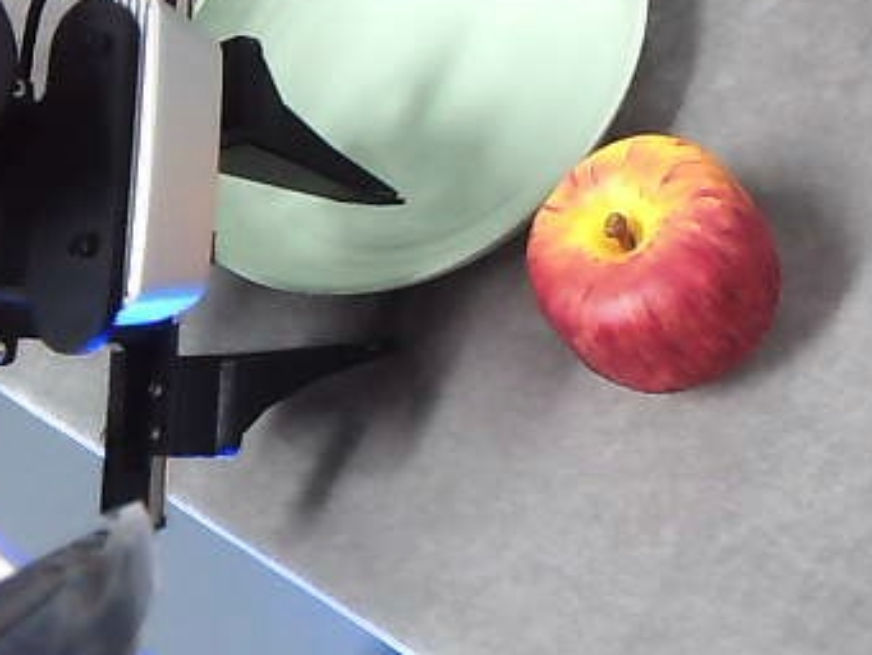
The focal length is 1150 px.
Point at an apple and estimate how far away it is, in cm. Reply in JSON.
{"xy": [653, 267], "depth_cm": 31.0}
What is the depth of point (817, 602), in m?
0.326
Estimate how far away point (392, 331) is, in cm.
41.1
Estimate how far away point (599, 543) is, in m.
0.354
